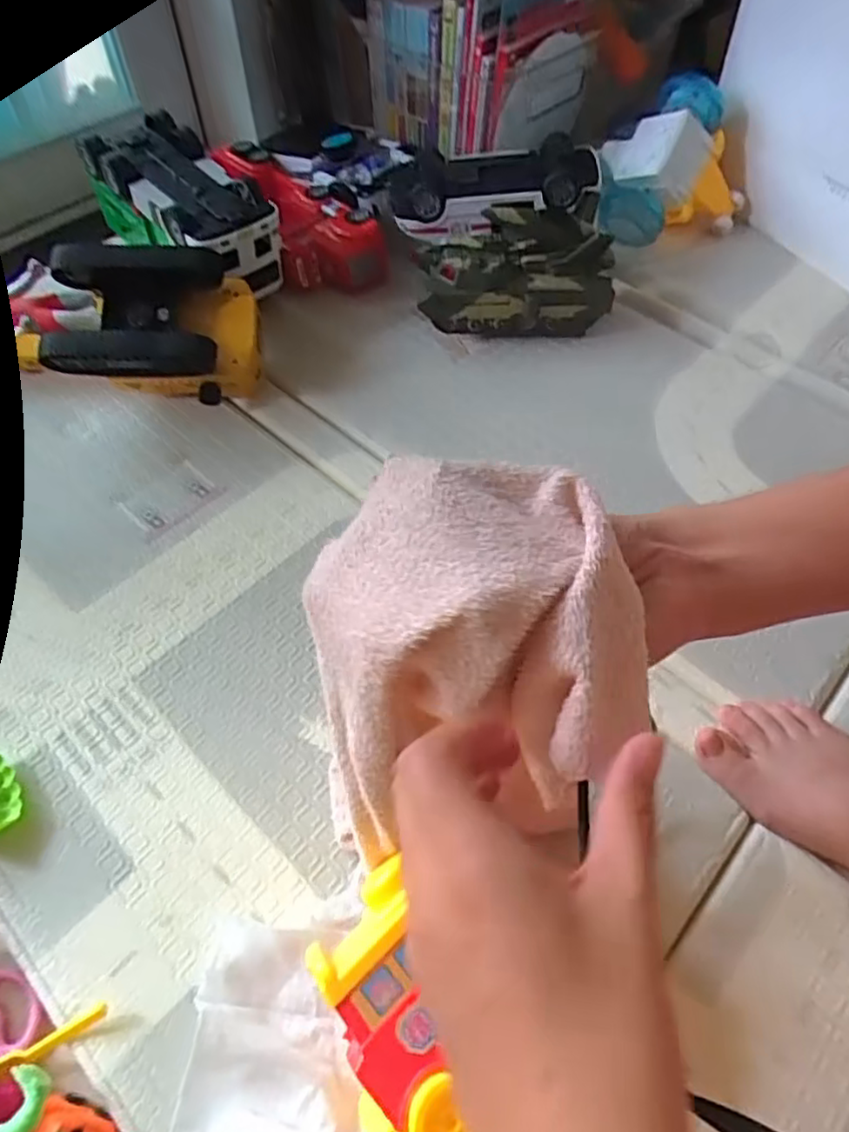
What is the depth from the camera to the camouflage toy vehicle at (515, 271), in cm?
67.4
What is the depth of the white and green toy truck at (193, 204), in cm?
66.3
